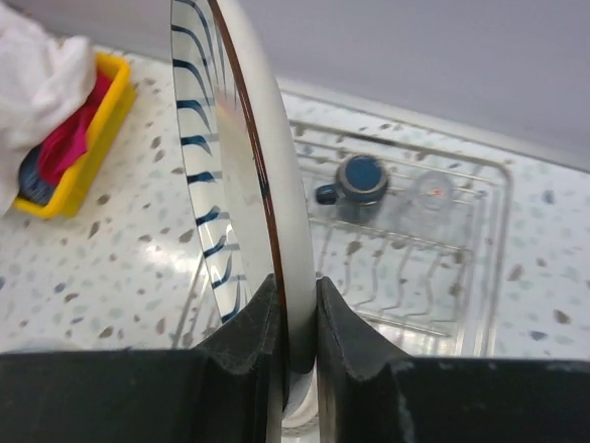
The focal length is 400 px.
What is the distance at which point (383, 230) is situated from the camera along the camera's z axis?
0.53 m

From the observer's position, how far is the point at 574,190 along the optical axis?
524mm

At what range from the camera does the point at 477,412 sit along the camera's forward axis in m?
0.03

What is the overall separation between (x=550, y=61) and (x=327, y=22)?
25.4 cm

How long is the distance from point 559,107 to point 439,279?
0.26m

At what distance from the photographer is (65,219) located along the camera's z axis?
1.885 ft

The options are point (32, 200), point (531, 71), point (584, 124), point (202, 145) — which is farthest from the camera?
point (32, 200)

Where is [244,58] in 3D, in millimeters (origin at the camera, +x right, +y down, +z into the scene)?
(-14, -44, 108)

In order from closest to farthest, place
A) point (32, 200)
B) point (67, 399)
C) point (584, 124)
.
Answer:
point (67, 399) < point (584, 124) < point (32, 200)

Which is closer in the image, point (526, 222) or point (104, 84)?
point (526, 222)

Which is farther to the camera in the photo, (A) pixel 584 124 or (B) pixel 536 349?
(A) pixel 584 124

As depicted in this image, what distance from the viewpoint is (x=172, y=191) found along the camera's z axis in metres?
0.57

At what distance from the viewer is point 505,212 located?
52.3cm

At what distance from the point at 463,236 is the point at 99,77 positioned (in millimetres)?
557

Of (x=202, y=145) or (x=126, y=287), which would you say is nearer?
(x=202, y=145)

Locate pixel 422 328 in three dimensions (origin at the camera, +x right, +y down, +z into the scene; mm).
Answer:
(159, 134, 489)

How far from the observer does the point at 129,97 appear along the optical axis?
60.4 centimetres

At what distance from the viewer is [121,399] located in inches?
1.23

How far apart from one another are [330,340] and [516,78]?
49.8 centimetres

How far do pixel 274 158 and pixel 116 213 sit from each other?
1.737ft

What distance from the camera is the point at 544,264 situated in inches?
19.63

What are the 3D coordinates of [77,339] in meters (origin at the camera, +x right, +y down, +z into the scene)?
(-0.289, 0.156, 0.522)

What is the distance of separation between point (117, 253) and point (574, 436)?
589mm
